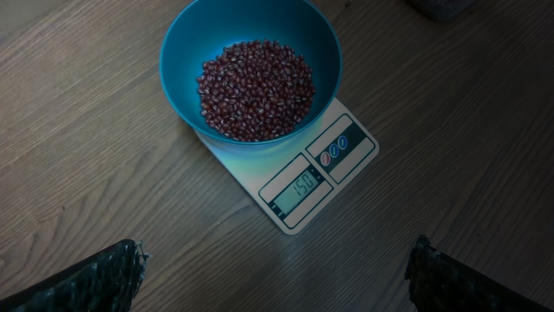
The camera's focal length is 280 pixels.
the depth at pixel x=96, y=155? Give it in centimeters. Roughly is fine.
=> approx. 33 cm
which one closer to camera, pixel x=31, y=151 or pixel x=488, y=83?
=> pixel x=31, y=151
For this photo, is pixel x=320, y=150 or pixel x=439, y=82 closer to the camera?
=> pixel x=320, y=150
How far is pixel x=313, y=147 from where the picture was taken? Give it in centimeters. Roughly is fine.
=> approx. 32 cm
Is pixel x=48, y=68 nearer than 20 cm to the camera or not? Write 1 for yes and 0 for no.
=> 0
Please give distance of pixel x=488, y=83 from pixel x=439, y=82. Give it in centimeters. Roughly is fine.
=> approx. 7 cm
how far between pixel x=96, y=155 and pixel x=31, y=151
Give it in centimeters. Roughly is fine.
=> approx. 8 cm
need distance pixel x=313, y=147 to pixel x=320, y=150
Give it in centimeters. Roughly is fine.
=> approx. 1 cm
